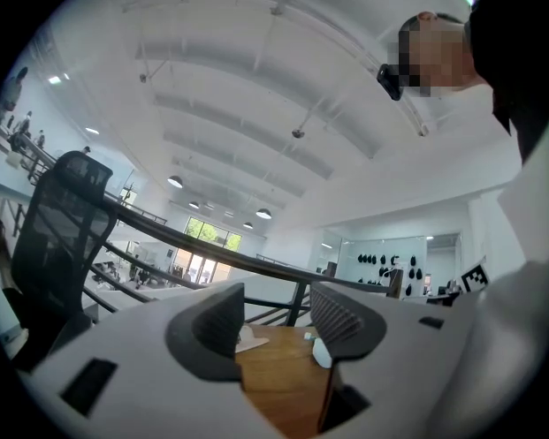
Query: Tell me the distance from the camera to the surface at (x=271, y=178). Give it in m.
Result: 4.67 m.
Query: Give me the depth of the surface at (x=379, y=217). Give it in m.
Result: 2.12 m.
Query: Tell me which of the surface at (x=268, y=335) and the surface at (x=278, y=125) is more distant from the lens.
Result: The surface at (x=278, y=125).
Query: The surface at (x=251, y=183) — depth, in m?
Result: 5.18 m.
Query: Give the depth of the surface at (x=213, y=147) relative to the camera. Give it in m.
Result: 3.90 m.
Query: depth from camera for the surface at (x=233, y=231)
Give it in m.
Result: 6.16 m.
